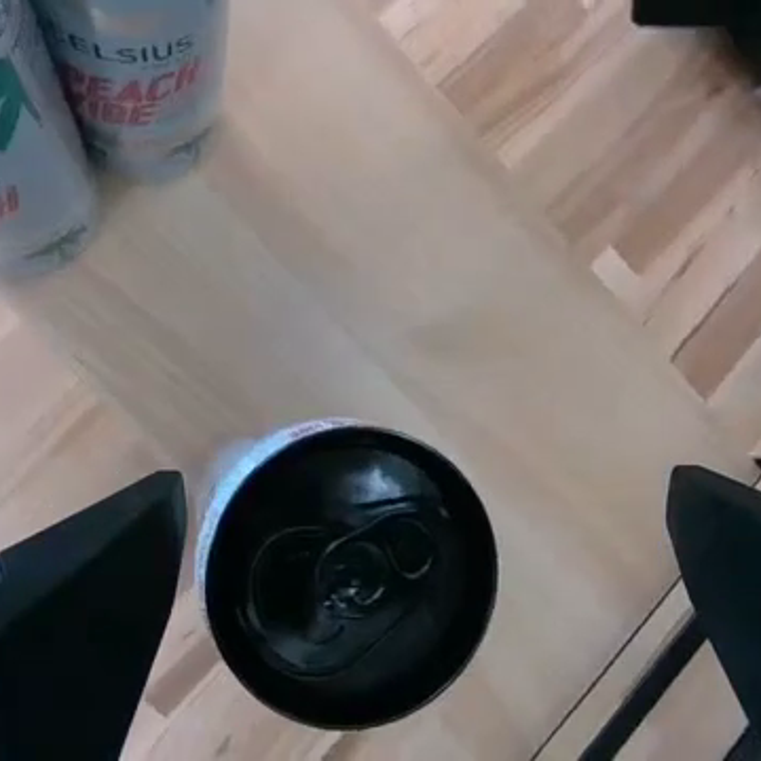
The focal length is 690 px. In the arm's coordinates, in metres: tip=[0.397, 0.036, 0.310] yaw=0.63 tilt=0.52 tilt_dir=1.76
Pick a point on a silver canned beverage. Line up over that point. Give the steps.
Silver canned beverage: at (347, 576)
Spot straight below the gripper: (393, 500)
Error right in the picture ≈ -0.009 m
Error up in the picture ≈ -0.014 m
Picture right, in the arm's axes = (cos(yaw), sin(yaw)) = (cos(0.63), sin(0.63)) = (0.808, 0.589)
Picture up, in the arm's axes = (-sin(yaw), cos(yaw)) = (-0.589, 0.808)
Move = error right * picture right + error up * picture up = -0.009 * (0.808, 0.589) + (-0.014) * (-0.589, 0.808) = (0.001, -0.017) m
Goal = tip + move = (0.397, 0.036) + (0.001, -0.017) = (0.398, 0.019) m
Length of the move = sqrt(0.001^2 + (-0.017)^2) = 0.017 m
Lined up before the move (within 0.02 m)? 0.017 < 0.02, so yes
